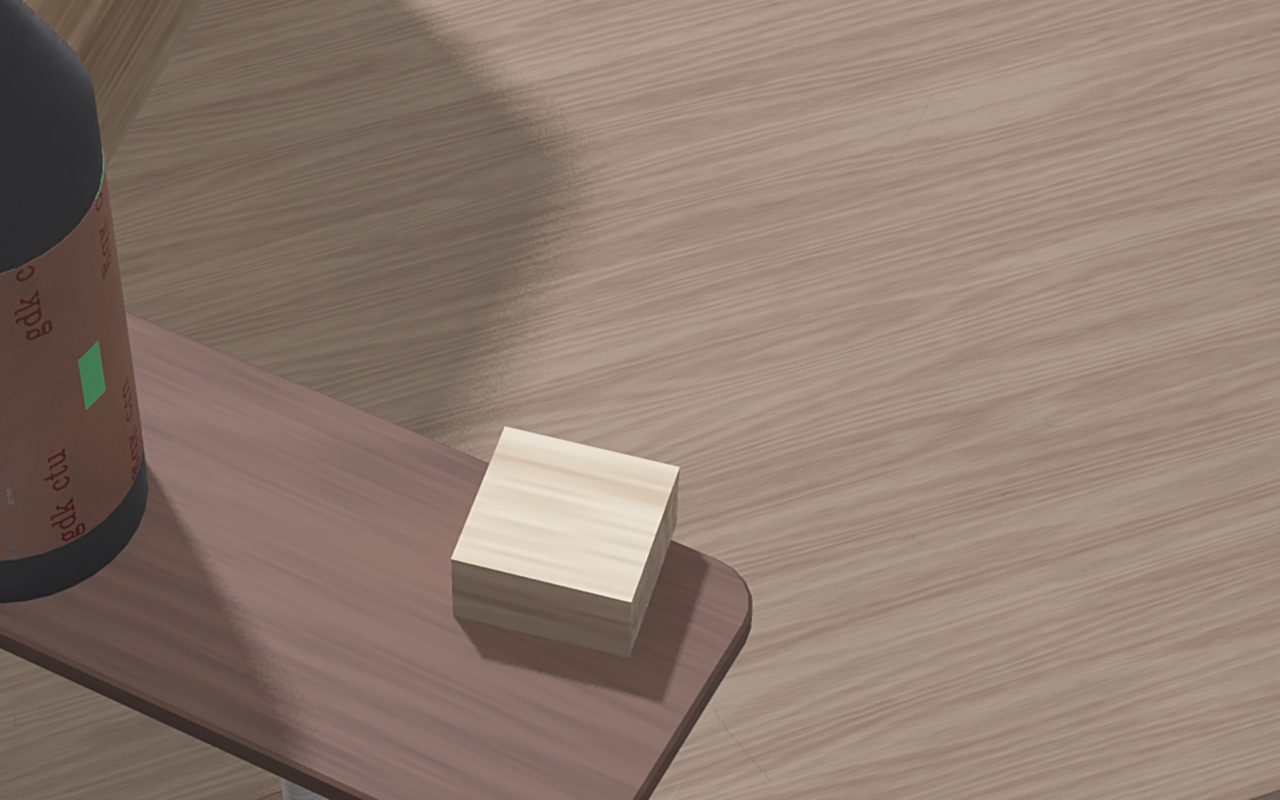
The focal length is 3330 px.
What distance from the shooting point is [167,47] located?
103.2 cm

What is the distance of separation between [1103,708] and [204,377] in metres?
0.268

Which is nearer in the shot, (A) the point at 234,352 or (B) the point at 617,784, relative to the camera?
(B) the point at 617,784

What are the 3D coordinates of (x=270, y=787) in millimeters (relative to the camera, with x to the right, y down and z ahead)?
(-96, 100, 862)

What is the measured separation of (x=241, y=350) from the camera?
0.959m

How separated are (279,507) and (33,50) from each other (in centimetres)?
14.3

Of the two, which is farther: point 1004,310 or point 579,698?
point 1004,310

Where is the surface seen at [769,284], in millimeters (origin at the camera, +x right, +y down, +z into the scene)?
(38, -34, 981)

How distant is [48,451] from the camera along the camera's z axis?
0.689 meters

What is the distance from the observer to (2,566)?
71.1 cm

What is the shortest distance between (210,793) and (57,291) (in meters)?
0.235

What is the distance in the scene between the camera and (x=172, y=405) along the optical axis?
2.489 feet

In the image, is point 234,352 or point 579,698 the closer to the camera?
point 579,698

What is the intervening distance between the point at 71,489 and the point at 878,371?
1.052 feet

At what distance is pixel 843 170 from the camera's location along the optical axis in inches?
39.86

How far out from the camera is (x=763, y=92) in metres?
1.034

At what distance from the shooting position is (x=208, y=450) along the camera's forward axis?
750mm

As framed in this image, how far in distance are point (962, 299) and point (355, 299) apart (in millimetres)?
178

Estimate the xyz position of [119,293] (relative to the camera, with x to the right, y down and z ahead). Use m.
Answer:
(-0.108, -0.022, 0.690)

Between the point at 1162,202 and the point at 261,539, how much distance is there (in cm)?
37.5

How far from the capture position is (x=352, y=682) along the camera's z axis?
710 mm
